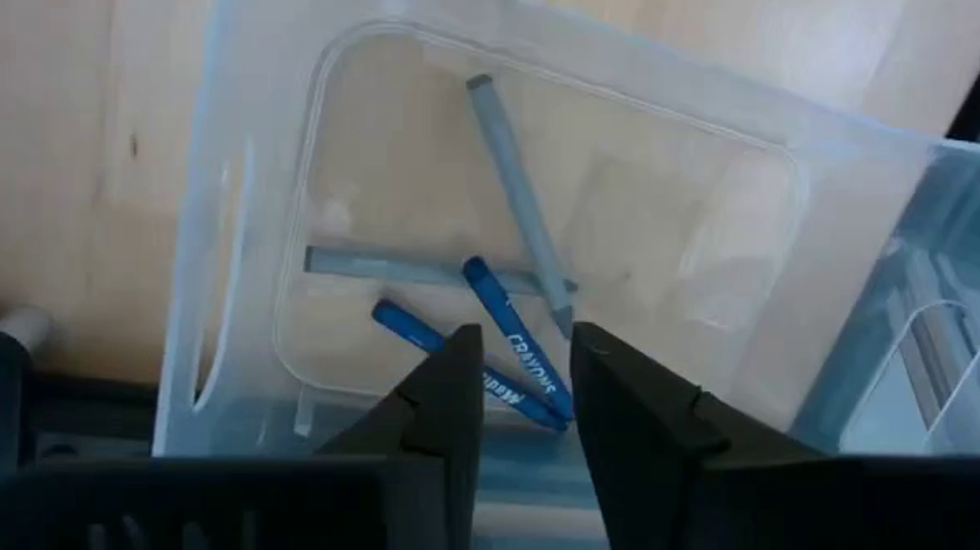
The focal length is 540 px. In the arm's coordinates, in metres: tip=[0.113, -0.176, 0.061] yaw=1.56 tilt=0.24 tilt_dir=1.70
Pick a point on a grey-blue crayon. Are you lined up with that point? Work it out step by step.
Grey-blue crayon: pixel (496, 131)
Spot straight below the gripper: (448, 248)
Offset right in the picture: about 0.016 m
Offset up in the picture: about 0.038 m
Picture right, in the arm's axes = (cos(yaw), sin(yaw)) = (cos(1.56), sin(1.56)) = (0.011, 1.000)
Picture up, in the arm's axes = (-sin(yaw), cos(yaw)) = (-1.000, 0.011)
Move = offset right * picture right + offset up * picture up = 0.016 * (0.011, 1.000) + 0.038 * (-1.000, 0.011) = (-0.038, 0.016) m
New position = tip + move = (0.113, -0.176) + (-0.038, 0.016) = (0.075, -0.160) m
Length of the move = sqrt((-0.038)^2 + 0.016^2) = 0.041 m
Lined up (within 0.02 m)? 0.041 >= 0.02, so no
